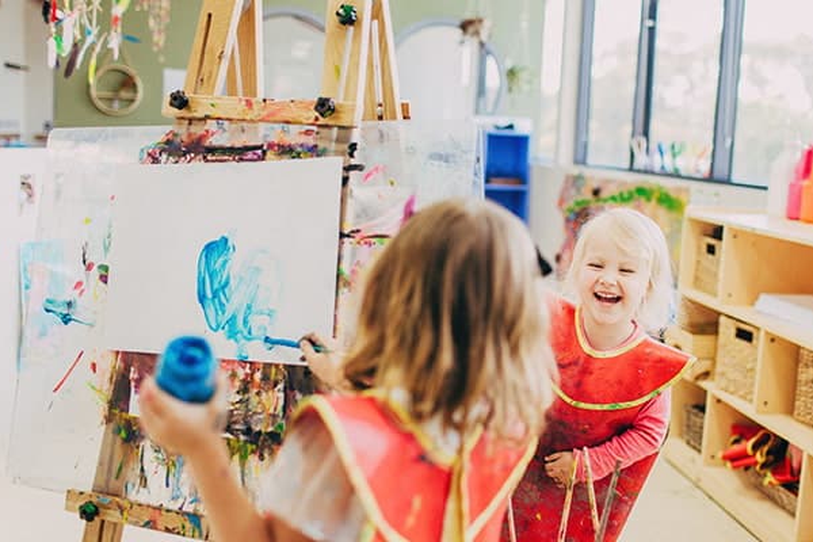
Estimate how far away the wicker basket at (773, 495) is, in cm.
308.0
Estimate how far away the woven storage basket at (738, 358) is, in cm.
324.2
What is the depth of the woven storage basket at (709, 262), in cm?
346.9
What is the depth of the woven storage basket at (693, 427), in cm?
359.8
